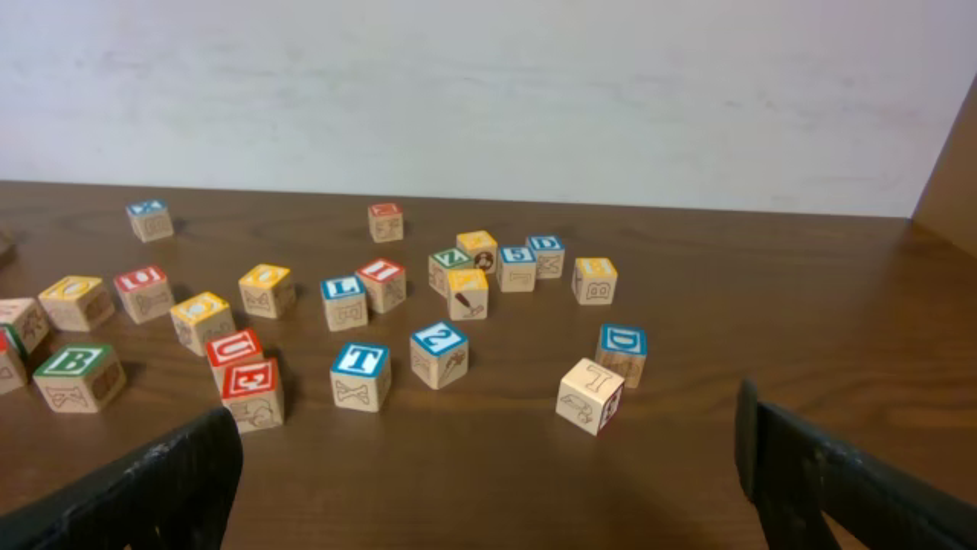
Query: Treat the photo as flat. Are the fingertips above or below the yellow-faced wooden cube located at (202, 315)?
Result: below
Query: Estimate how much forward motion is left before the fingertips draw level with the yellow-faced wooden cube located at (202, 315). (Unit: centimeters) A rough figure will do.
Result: 23 cm
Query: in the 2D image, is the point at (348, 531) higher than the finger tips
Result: no
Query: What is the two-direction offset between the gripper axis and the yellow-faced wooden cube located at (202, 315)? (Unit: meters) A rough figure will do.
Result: 0.20 m left, 0.10 m down
